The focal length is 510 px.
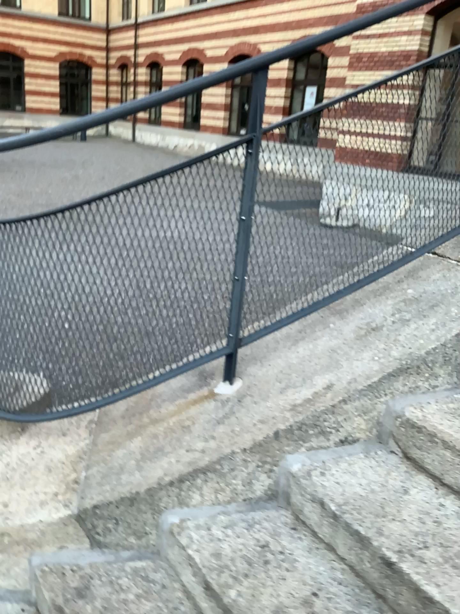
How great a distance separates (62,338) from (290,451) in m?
0.78

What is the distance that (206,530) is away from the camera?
1.39m

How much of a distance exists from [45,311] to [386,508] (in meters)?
1.13

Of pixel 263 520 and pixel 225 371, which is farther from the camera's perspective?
pixel 225 371

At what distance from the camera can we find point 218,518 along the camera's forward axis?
4.69 ft

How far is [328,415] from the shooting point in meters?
1.50

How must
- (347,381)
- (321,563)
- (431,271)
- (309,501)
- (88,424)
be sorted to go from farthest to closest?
(431,271) → (88,424) → (347,381) → (309,501) → (321,563)

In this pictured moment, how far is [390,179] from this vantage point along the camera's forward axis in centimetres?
166

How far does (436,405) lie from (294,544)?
1.91 feet

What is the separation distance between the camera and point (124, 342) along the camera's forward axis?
1.62 metres

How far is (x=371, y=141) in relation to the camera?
159 centimetres

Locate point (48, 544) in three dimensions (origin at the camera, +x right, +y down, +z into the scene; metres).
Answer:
(-0.50, 0.68, 1.42)

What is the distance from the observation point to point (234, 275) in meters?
1.58

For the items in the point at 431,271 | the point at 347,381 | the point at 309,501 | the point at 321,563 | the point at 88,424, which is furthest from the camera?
the point at 431,271

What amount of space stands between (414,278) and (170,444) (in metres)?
1.06

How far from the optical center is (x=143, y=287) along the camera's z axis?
156 cm

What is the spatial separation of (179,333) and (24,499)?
0.66 metres

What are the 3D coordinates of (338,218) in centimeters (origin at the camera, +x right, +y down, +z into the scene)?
(34, -26, 163)

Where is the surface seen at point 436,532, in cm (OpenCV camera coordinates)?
(50, 56, 125)

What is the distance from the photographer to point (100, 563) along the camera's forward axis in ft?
4.64

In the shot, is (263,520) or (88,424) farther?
(88,424)

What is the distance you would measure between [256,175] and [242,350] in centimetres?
64
